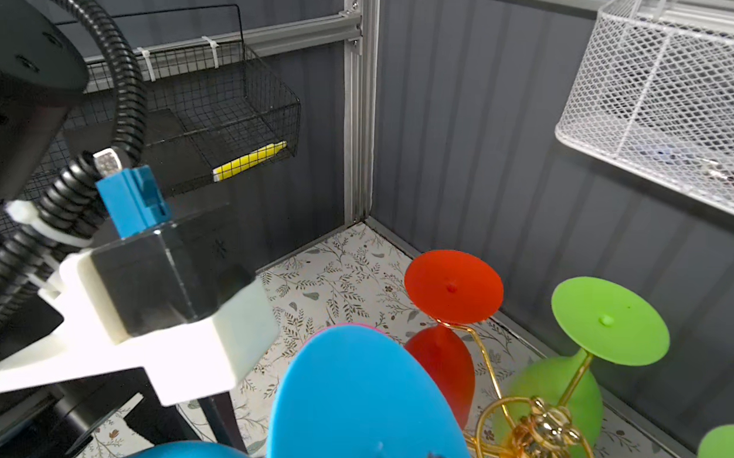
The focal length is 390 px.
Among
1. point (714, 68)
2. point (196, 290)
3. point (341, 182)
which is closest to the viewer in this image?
point (196, 290)

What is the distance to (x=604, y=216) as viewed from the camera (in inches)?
20.86

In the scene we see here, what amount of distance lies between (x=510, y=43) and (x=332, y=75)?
32.4cm

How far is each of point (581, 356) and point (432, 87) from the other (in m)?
0.480

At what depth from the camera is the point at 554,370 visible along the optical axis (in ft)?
1.083

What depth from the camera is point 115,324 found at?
102 mm

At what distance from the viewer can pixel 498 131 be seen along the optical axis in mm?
607

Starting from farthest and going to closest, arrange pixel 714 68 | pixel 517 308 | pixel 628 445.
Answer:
pixel 517 308 > pixel 628 445 > pixel 714 68

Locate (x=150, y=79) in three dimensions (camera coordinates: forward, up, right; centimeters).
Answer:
(52.0, 18.4, -28.7)

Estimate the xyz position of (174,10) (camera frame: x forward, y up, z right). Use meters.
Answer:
(0.512, 0.261, -0.247)

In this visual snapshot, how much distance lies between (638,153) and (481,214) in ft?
1.101

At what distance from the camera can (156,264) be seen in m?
0.096

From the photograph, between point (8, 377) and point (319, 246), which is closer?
point (8, 377)

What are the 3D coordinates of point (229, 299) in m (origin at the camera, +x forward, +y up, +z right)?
(0.107, -0.019, -0.039)

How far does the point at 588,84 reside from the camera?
37.2cm

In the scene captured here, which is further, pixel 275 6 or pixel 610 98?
pixel 275 6

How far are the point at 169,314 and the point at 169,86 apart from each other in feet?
1.791

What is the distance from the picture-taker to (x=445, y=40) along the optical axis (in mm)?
625

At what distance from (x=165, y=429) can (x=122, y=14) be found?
0.497m

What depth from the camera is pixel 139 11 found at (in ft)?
1.647

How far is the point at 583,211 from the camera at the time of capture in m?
0.550

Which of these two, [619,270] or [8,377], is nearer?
[8,377]

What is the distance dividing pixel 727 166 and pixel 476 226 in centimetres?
37.8
